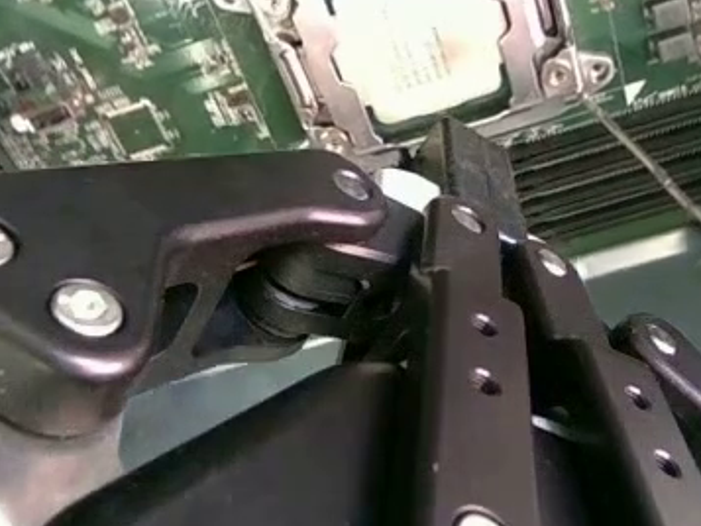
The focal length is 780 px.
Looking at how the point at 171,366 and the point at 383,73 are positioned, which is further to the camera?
the point at 383,73

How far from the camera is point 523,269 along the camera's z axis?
0.388ft

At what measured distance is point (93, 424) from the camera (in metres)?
0.074

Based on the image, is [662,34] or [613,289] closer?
[662,34]

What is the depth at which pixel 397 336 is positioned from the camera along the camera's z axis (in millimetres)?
99

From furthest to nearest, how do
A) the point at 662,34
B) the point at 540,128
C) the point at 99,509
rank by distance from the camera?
the point at 540,128
the point at 662,34
the point at 99,509

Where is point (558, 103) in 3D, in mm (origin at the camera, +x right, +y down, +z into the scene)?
(62, -48, 228)

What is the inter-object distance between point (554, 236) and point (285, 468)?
0.200m

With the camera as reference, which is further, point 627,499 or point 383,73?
point 383,73

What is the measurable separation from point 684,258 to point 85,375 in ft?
0.731

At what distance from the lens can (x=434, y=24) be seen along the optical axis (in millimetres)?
211

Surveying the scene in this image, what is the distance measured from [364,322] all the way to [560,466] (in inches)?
1.45

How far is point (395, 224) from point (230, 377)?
17.4 cm

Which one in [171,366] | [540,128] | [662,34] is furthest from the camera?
[540,128]

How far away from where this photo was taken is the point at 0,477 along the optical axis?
0.069 m

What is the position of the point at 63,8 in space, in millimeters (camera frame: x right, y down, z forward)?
(-82, -73, 223)

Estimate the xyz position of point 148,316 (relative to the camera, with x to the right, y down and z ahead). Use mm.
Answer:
(-19, 5, 76)

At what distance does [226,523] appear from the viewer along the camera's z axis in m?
0.064

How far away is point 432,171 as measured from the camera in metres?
0.144

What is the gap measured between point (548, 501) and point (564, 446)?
0.011 meters

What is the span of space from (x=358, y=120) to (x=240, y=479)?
0.569 feet

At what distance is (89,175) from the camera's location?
0.291ft

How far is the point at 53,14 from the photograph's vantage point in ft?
0.737
